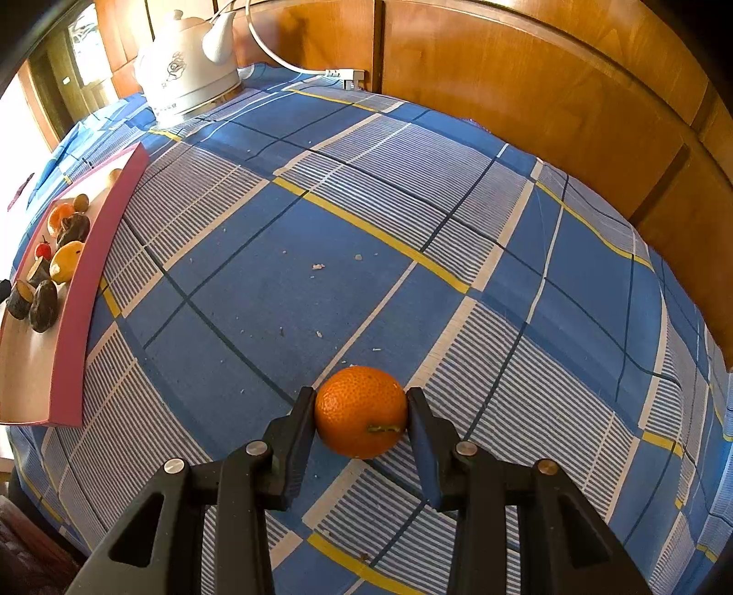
The distance between the lens and the spot at pixel [231, 168] is 200 millimetres.
The distance from the spot at pixel [207, 336] to the spot at pixel [218, 393] is 34 millimetres.
Of the spot at pixel [207, 336] and the spot at pixel [320, 491], the shallower in depth is the spot at pixel [320, 491].
Seen from the camera, the spot at pixel [213, 312] lies at a depth of 147 millimetres.
